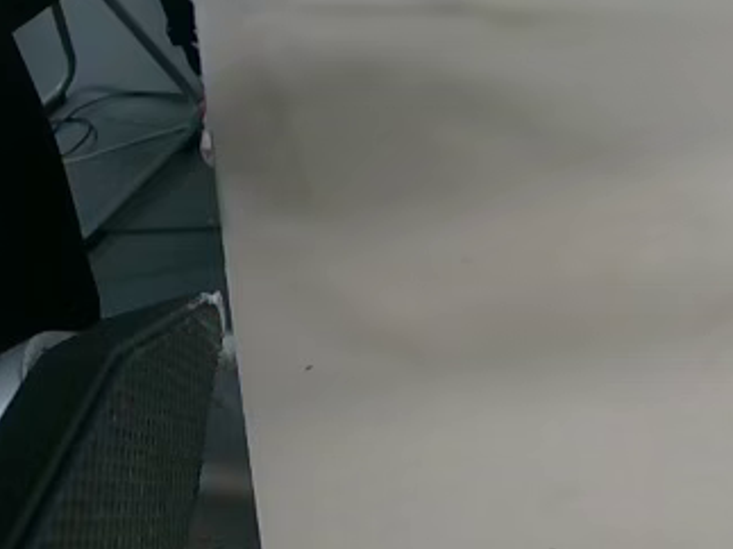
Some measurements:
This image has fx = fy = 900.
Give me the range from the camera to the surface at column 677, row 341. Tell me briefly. Looks like 21.2 centimeters.
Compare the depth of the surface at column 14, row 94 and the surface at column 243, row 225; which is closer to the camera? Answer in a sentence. The surface at column 243, row 225 is nearer.
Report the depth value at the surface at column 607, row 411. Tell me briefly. About 20.3 centimeters.
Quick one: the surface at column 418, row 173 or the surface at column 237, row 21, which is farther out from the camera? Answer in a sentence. The surface at column 237, row 21 is more distant.
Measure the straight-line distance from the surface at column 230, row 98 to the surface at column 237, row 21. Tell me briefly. Roughly 5.9 centimeters in a straight line.
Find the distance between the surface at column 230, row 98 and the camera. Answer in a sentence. Its depth is about 33.7 centimeters.
